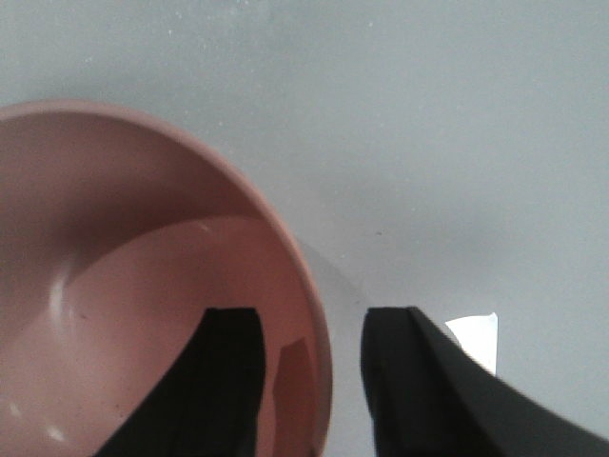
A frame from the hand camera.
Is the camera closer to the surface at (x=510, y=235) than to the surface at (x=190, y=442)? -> no
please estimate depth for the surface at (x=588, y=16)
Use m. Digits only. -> 0.163
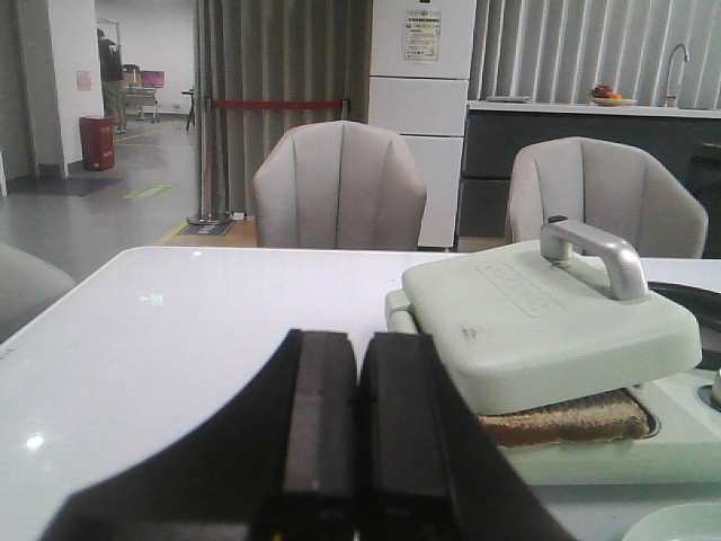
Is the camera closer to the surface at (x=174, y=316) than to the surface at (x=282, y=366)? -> no
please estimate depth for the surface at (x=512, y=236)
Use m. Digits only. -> 1.309
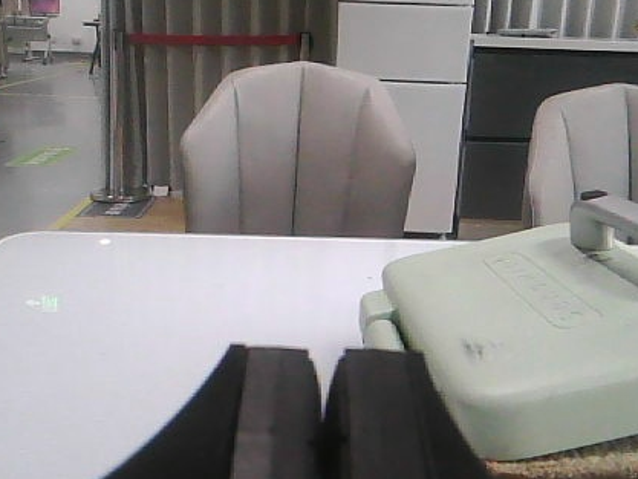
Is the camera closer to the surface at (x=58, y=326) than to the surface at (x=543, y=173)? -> yes
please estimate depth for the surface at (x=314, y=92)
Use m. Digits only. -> 1.657
